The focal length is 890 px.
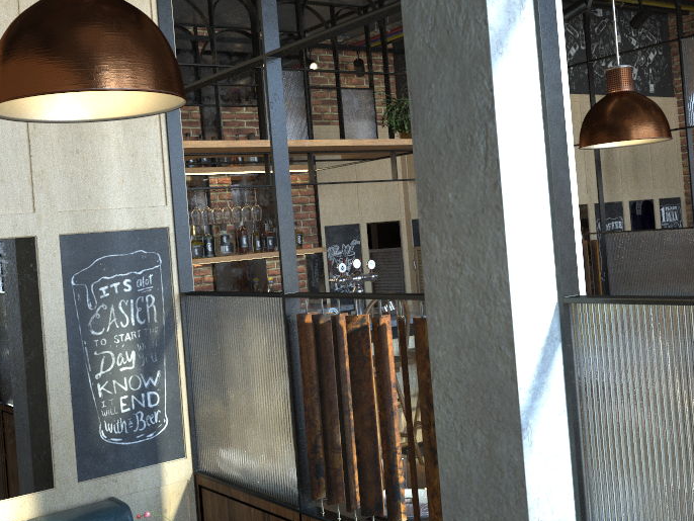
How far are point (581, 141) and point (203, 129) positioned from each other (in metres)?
3.89

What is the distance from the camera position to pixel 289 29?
7.45m

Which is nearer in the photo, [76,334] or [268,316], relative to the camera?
[268,316]

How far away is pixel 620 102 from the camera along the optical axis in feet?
12.0

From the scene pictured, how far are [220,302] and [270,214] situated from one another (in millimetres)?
4666

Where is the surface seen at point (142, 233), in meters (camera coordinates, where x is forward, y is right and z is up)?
(2.88, -0.67, 0.09)

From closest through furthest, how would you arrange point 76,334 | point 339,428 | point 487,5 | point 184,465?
point 487,5 → point 339,428 → point 76,334 → point 184,465

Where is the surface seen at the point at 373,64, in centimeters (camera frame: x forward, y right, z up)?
(814, 24, 180)

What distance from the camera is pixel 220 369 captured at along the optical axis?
9.17 feet

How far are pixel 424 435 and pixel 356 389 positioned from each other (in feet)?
0.78

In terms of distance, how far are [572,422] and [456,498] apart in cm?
27

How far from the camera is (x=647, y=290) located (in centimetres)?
641

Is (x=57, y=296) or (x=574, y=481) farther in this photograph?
(x=57, y=296)

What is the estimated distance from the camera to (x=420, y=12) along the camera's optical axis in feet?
5.76

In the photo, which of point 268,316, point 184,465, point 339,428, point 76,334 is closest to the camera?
point 339,428

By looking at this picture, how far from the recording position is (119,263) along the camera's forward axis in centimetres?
283

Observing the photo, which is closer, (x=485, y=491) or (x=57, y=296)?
(x=485, y=491)

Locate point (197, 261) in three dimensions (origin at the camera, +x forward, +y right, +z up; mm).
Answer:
(6771, -1144, -8)

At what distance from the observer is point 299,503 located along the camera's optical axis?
2473mm

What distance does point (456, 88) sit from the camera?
1.70 meters

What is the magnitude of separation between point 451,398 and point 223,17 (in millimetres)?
5612

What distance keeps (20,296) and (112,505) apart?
27.0 inches

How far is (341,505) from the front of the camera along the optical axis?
284cm
